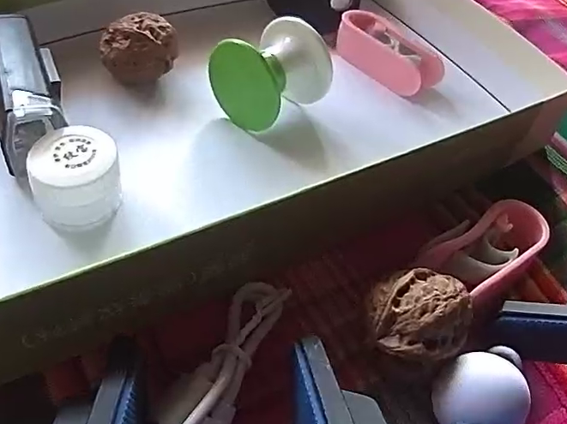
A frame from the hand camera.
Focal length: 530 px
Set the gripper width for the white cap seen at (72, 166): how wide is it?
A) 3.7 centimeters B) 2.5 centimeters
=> B)
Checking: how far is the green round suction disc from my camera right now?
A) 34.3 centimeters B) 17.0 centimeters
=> B)
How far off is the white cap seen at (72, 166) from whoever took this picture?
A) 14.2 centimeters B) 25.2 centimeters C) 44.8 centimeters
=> A)
